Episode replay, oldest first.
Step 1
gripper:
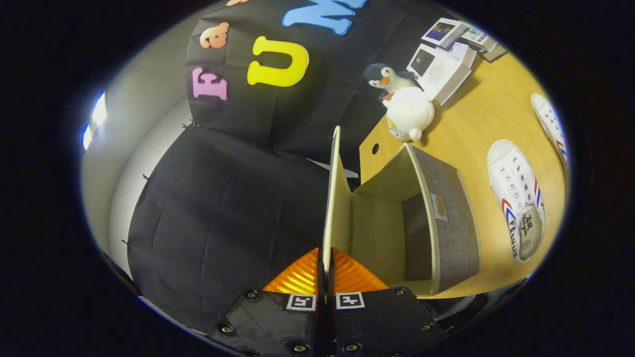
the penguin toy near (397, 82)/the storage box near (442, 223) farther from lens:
penguin toy
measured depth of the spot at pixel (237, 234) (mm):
741
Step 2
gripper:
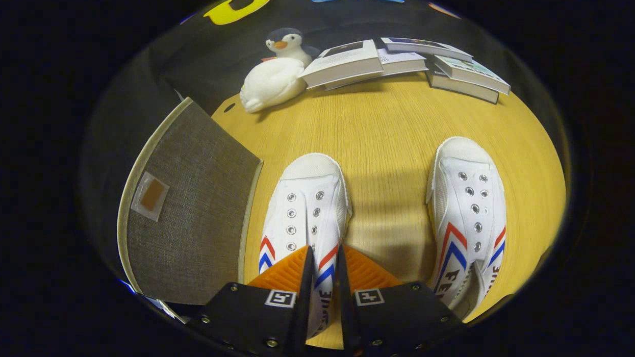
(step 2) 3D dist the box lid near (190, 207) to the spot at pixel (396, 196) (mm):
229
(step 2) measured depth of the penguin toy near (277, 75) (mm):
286
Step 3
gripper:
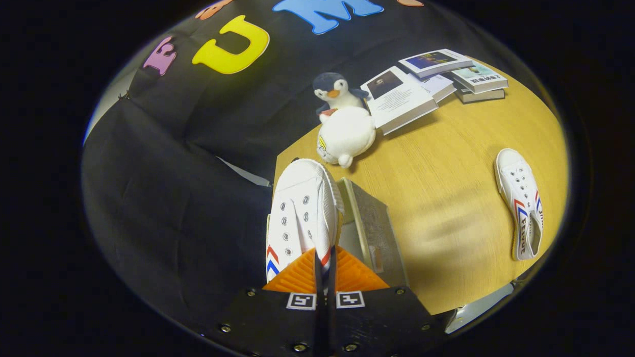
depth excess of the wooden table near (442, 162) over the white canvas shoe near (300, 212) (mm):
134
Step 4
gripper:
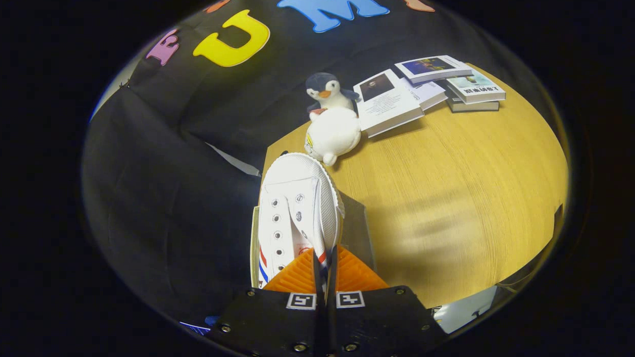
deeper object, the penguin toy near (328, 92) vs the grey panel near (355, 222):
penguin toy
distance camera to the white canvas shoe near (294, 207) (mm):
153
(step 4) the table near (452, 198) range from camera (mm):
254
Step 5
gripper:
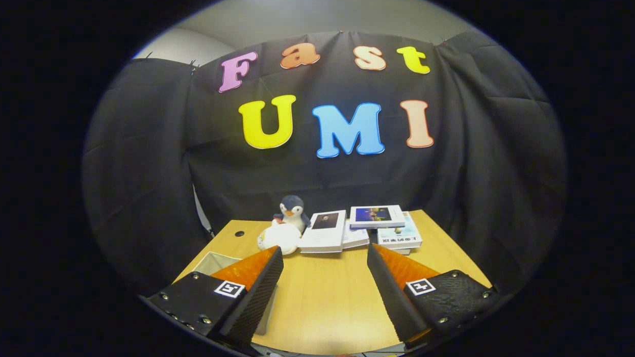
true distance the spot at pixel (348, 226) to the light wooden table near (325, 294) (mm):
351
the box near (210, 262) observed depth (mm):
369
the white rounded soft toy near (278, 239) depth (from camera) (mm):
575
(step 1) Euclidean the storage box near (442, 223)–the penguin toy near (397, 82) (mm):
499
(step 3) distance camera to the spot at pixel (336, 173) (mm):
499
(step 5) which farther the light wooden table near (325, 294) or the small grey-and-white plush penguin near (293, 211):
small grey-and-white plush penguin
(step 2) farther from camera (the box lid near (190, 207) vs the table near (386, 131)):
table
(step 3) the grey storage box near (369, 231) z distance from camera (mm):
193
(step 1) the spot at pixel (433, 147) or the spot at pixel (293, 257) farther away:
spot at pixel (293, 257)
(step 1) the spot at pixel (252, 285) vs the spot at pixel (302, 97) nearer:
spot at pixel (252, 285)
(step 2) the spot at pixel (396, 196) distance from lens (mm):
173
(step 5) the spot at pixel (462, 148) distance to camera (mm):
624
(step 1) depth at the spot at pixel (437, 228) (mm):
153
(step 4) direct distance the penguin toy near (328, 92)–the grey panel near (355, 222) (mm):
405
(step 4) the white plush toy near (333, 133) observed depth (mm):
420
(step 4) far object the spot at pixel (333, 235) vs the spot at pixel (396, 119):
spot at pixel (396, 119)
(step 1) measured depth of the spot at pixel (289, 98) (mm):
786
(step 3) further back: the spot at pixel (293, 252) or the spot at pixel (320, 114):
spot at pixel (320, 114)
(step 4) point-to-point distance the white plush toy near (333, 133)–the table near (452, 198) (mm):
335
